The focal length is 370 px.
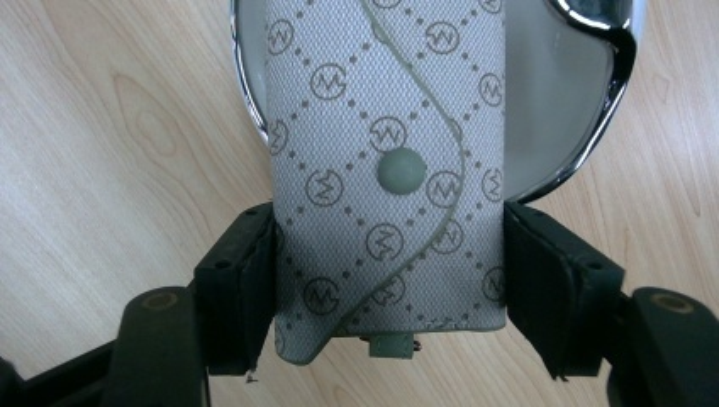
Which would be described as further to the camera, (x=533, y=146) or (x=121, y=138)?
(x=121, y=138)

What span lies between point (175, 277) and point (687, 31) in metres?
0.34

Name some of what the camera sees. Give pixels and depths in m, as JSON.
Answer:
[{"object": "grey patterned pouch", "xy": [385, 182], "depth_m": 0.084}]

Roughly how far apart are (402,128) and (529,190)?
0.204 ft

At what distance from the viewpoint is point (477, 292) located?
0.09m

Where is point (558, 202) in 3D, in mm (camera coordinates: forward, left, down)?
(239, -131, -1)

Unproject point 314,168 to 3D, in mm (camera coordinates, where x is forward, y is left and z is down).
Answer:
(85, 10, -8)

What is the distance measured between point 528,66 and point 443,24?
0.268ft

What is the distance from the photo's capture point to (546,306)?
0.07 metres

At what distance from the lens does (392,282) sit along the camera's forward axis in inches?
3.43

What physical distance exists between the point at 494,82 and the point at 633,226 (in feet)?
0.78

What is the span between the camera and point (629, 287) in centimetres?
26.5

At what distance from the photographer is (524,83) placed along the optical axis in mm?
149

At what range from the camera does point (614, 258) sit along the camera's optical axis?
0.845 ft

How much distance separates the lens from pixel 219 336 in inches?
2.71

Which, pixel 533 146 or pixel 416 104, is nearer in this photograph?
pixel 416 104

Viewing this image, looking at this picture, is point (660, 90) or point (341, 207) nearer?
point (341, 207)

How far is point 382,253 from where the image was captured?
0.09 metres
